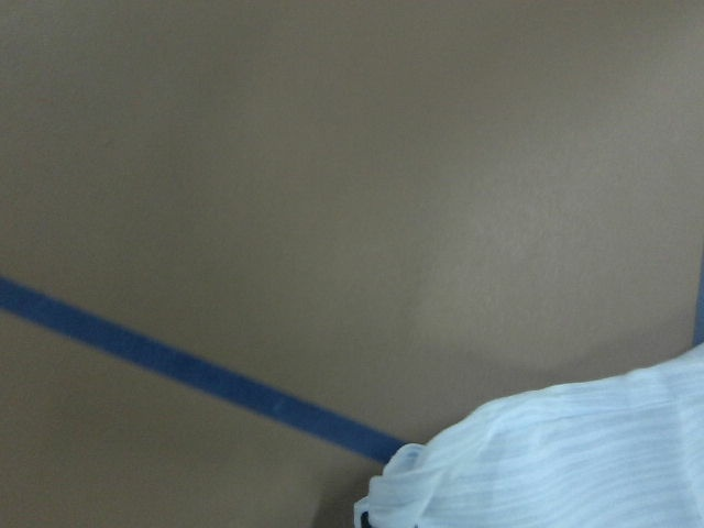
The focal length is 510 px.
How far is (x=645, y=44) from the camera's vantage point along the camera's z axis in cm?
26.4

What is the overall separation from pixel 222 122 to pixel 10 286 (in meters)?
0.097

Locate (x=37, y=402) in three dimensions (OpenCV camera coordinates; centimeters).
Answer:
(-10.3, 4.4, 16.7)

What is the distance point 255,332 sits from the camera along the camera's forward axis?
185 millimetres

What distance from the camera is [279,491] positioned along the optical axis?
174 mm

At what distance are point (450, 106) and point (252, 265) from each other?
4.52 inches

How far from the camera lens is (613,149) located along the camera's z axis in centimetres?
24.1

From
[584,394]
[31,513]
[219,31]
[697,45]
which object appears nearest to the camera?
[31,513]

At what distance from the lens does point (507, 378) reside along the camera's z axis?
0.199 meters

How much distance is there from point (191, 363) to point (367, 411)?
6.5 cm

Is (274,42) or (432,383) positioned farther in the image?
(274,42)

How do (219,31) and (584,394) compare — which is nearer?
(584,394)

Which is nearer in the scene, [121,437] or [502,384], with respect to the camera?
[121,437]

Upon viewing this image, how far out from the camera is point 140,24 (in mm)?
211

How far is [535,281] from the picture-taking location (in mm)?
213

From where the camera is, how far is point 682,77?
262 mm

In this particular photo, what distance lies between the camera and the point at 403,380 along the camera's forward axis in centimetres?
19.1

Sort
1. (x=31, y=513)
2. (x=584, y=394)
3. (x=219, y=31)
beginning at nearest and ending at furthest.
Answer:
1. (x=31, y=513)
2. (x=584, y=394)
3. (x=219, y=31)

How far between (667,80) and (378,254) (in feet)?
0.603

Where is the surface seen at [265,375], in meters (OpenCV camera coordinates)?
(-0.031, 0.039, 0.182)

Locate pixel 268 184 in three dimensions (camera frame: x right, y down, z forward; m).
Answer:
(-0.033, -0.033, 0.203)

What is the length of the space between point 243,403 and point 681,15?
11.77 inches

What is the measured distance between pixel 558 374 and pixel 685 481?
0.062 meters
